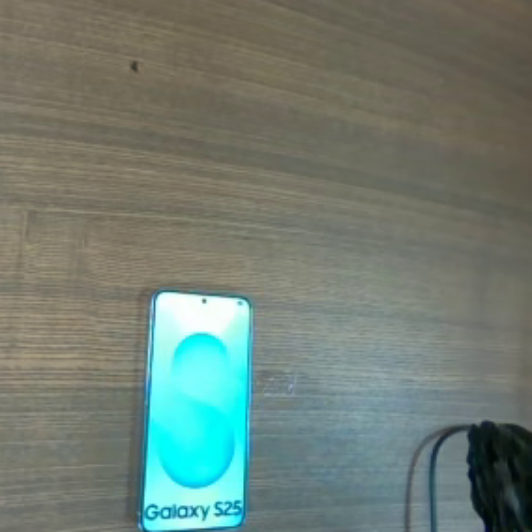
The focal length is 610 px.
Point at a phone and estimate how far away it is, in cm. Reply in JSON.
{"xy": [201, 325], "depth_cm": 38.9}
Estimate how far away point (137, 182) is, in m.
0.396
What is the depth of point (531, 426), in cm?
50.4
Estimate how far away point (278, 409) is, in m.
0.410
